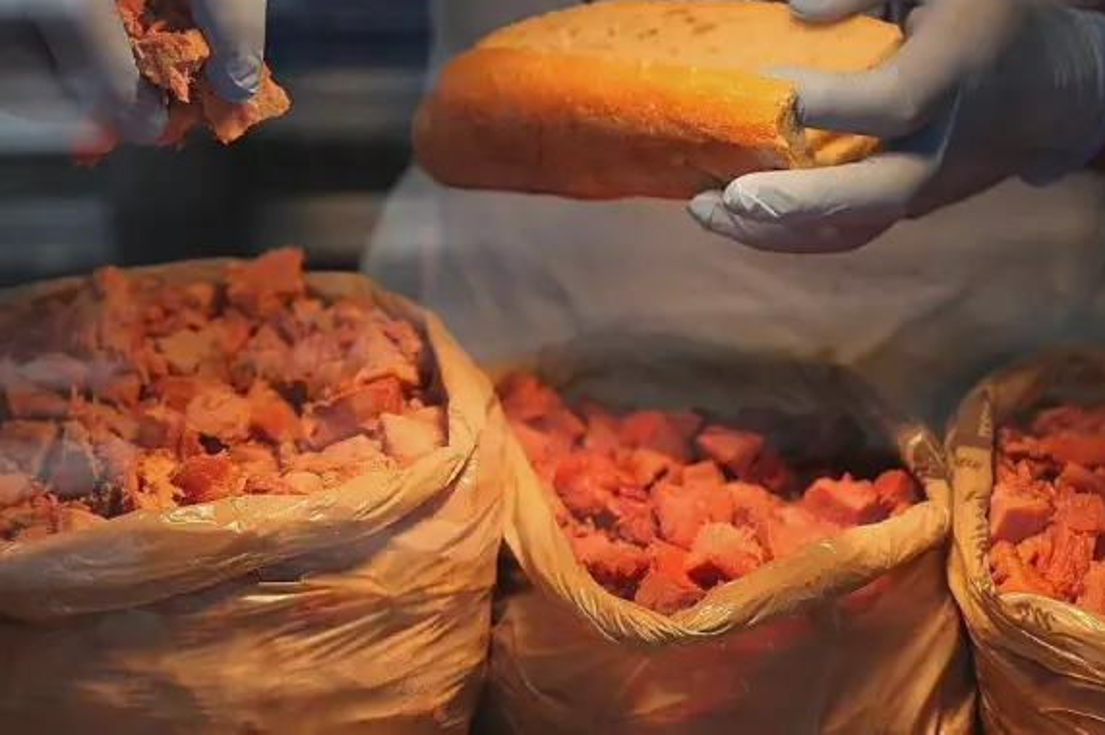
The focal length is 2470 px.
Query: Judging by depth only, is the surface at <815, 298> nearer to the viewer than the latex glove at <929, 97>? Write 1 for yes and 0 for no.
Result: 0
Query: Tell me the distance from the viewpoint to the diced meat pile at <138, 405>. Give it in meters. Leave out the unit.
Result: 0.908
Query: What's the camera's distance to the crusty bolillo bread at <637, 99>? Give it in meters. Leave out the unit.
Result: 0.897
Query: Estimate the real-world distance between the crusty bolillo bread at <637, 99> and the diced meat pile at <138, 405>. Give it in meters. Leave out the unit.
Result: 0.215
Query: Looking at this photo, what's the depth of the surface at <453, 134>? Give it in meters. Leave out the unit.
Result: 0.951
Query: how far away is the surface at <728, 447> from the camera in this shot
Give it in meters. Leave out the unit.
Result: 0.962
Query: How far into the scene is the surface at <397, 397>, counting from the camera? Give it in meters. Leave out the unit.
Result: 0.923
